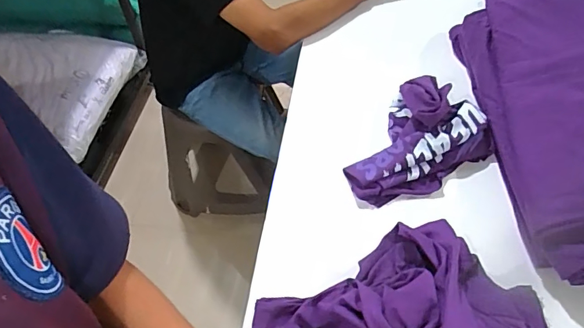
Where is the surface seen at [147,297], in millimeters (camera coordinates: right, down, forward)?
(-133, 123, 403)

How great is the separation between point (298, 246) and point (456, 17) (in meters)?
0.746

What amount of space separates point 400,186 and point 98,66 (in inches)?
60.41

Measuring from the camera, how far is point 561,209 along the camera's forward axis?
54.4 centimetres

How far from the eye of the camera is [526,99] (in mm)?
666

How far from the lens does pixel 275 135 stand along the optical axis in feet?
3.926

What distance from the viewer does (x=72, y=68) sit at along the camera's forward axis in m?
1.766

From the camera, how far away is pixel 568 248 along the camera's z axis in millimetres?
531

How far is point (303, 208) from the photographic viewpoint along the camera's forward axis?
126.9cm

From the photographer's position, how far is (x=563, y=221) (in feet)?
1.760

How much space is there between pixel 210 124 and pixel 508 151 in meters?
0.799

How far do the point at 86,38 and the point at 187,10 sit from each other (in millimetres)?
993

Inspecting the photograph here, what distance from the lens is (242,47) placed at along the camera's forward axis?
3.632 ft

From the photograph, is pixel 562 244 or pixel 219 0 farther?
pixel 219 0

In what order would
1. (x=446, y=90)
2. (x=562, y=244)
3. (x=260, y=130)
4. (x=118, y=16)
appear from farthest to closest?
1. (x=118, y=16)
2. (x=260, y=130)
3. (x=446, y=90)
4. (x=562, y=244)

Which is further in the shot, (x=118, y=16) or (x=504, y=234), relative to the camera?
(x=118, y=16)

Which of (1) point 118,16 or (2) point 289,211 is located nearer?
(2) point 289,211

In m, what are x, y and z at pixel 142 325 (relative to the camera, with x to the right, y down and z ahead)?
(-0.134, 0.146, 0.393)

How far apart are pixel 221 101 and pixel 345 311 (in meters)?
0.813

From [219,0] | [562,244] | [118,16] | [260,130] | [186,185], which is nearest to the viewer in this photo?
[562,244]

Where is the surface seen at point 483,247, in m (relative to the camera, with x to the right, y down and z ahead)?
(0.279, 0.122, 0.636)

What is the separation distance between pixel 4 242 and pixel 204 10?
0.943 m

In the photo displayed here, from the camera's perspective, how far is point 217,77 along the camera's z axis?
122.4 cm
